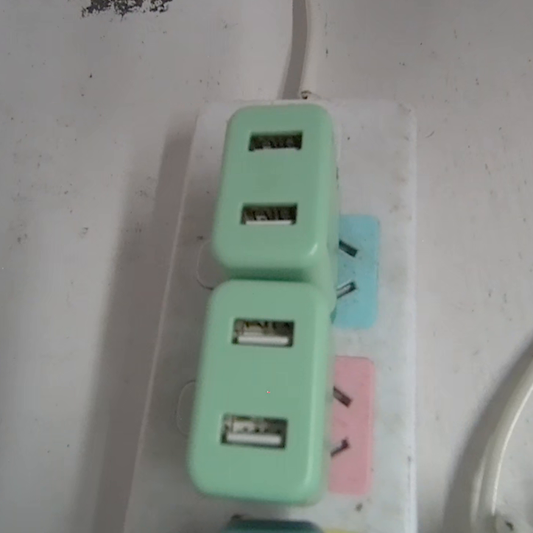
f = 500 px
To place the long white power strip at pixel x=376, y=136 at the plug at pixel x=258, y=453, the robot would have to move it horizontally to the left in the image.
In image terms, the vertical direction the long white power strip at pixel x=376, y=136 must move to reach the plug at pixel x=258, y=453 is down.
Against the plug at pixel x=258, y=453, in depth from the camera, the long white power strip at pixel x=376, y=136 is farther.
